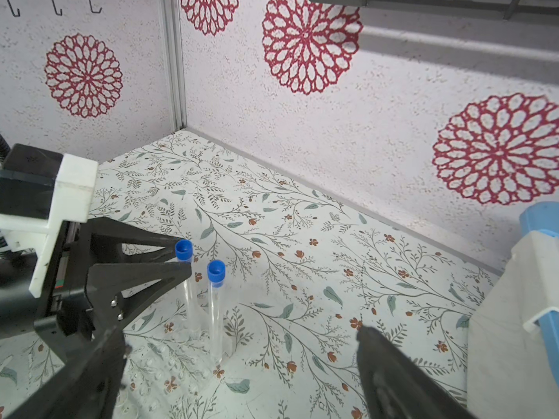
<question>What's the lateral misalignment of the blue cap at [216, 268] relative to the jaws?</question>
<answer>The lateral offset of the blue cap at [216, 268] from the gripper fingertips is 1.9 centimeters to the left.</answer>
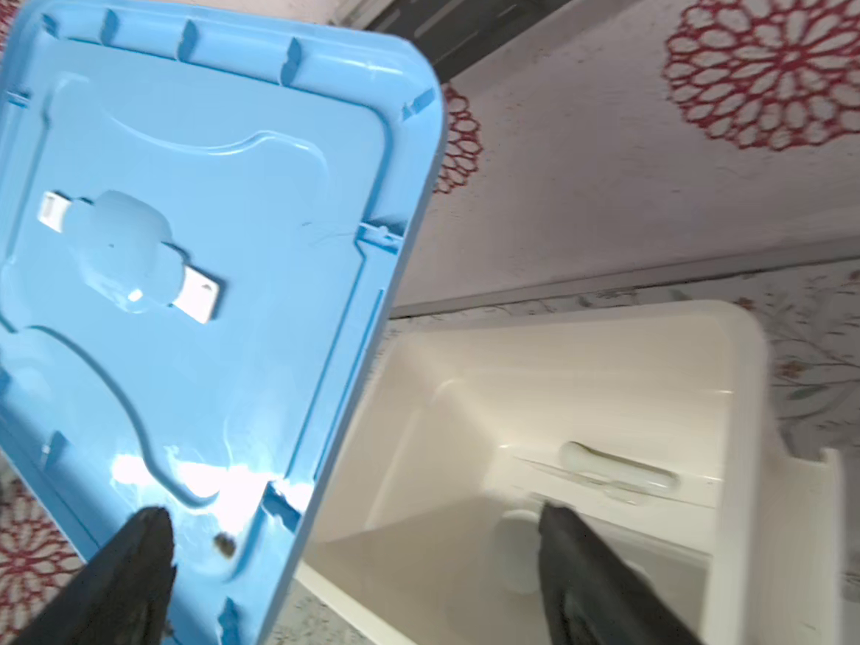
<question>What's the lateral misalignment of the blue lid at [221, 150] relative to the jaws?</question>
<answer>The lateral offset of the blue lid at [221, 150] from the gripper fingertips is 6.0 centimeters to the left.</answer>
